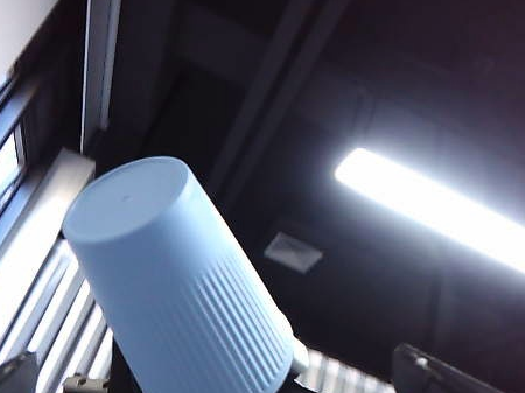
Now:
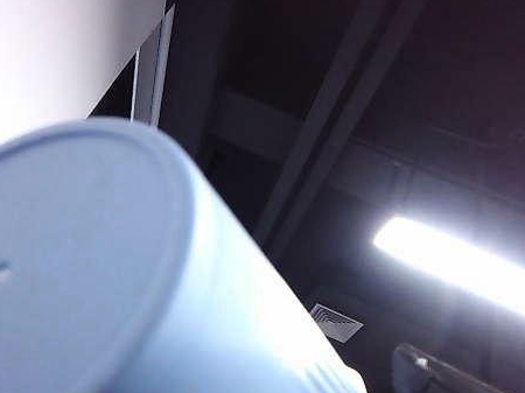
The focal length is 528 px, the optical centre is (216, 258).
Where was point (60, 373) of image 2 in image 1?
moved
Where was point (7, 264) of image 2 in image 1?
moved
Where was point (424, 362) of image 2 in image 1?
on the gripper
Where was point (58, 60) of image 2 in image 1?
out of view
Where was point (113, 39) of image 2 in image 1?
out of view
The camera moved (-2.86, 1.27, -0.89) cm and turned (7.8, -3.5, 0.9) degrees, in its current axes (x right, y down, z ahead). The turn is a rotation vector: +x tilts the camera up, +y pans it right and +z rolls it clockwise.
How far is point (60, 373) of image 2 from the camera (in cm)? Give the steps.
Match in image 1: it moved, so can't triangulate
Estimated depth ≈ 7.2 cm
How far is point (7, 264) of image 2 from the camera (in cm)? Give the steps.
Match in image 1: it moved, so can't triangulate
Estimated depth ≈ 8.6 cm
